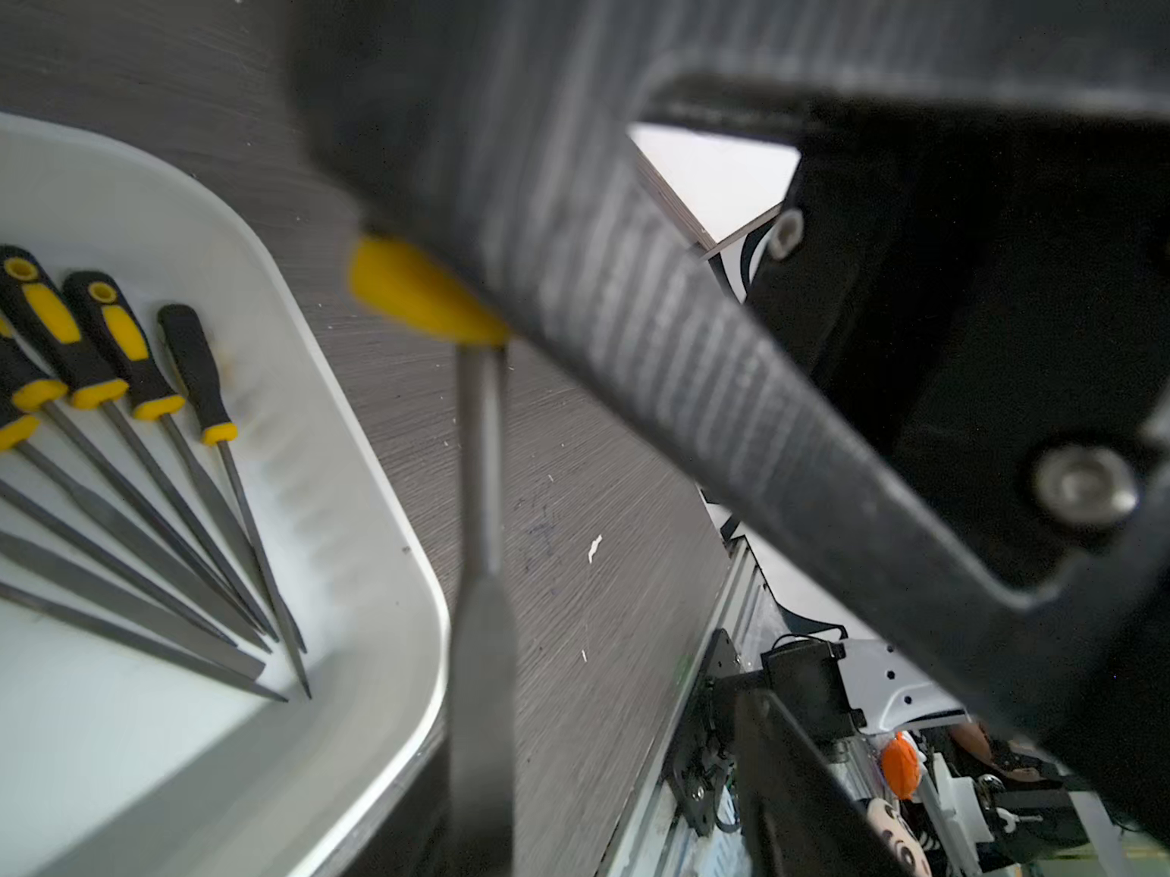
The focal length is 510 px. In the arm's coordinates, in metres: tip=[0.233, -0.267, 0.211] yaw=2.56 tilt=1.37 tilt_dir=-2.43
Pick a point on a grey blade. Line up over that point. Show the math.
Grey blade: at (26, 554)
Where the gripper would land: (182, 831)
Offset right in the picture: about -0.083 m
Offset up in the picture: about 0.063 m
Picture right, in the arm's axes = (cos(yaw), sin(yaw)) = (cos(2.56), sin(2.56)) = (-0.836, 0.549)
Picture up, in the arm's axes = (-sin(yaw), cos(yaw)) = (-0.549, -0.836)
Move = offset right * picture right + offset up * picture up = -0.083 * (-0.836, 0.549) + 0.063 * (-0.549, -0.836) = (0.035, -0.098) m
Goal = tip + move = (0.233, -0.267) + (0.035, -0.098) = (0.268, -0.365) m
Distance to move = sqrt(0.035^2 + (-0.098)^2) = 0.104 m
Lined up before the move (within 0.02 m)? 0.104 >= 0.02, so no
